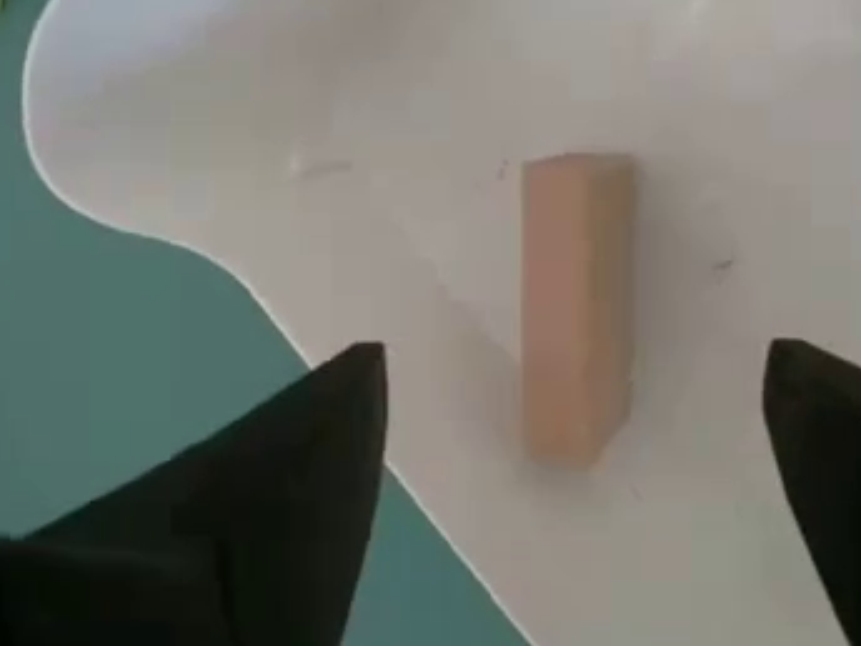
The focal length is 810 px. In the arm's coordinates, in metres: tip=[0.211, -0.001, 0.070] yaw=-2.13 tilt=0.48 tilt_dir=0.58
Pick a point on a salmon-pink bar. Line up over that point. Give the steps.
Salmon-pink bar: at (579, 304)
Going straight down, the gripper lands at: (686, 272)
Error right in the picture ≈ -0.015 m
Error up in the picture ≈ -0.002 m
Picture right, in the arm's axes = (cos(yaw), sin(yaw)) = (cos(-2.13), sin(-2.13)) = (-0.531, -0.848)
Picture up, in the arm's axes = (-sin(yaw), cos(yaw)) = (0.848, -0.531)
Move = error right × picture right + error up × picture up = -0.015 × (-0.531, -0.848) + (-0.002) × (0.848, -0.531) = (0.006, 0.014) m
New position = tip + move = (0.211, -0.001) + (0.006, 0.014) = (0.217, 0.013) m
Length of the move = √(0.006² + 0.014²) = 0.015 m
Lined up before moving (within 0.02 m)? 0.015 < 0.02, so yes
